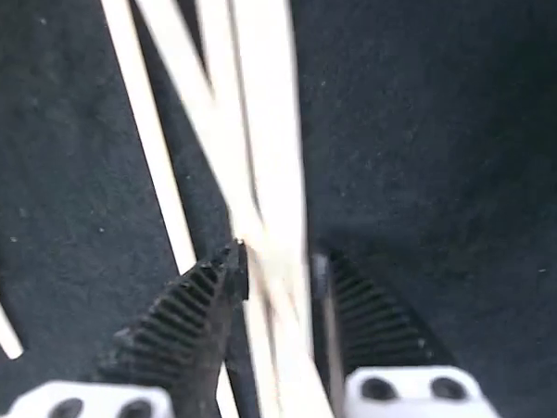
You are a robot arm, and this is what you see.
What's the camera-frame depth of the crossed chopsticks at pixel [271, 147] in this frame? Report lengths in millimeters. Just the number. 119
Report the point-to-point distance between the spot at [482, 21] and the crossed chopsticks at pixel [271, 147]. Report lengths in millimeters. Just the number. 63
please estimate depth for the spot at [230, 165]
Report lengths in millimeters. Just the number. 121
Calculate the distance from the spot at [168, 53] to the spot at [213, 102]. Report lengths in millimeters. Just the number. 17
